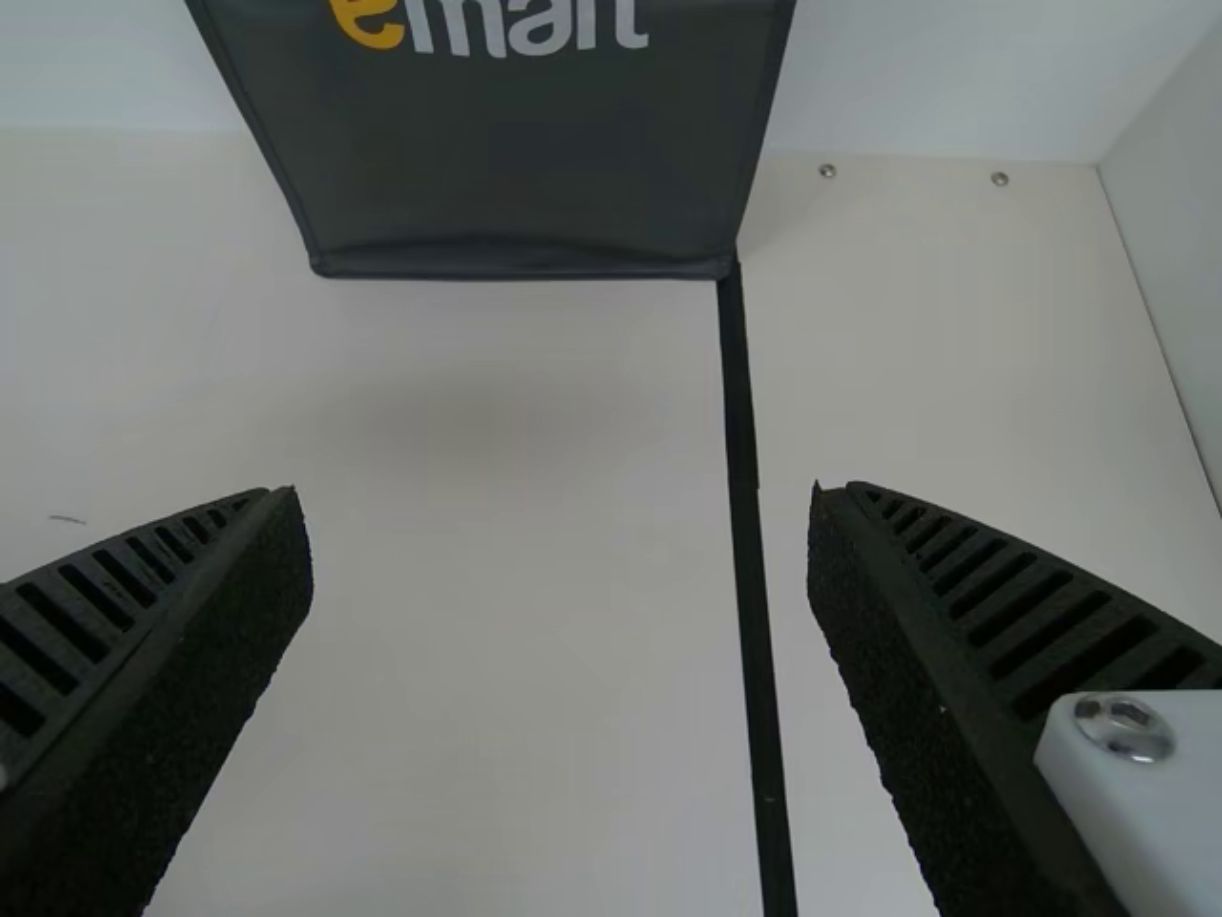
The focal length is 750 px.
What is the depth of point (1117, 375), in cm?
52.0
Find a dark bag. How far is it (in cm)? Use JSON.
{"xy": [443, 138], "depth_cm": 41.3}
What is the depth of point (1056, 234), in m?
0.573
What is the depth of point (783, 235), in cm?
55.8
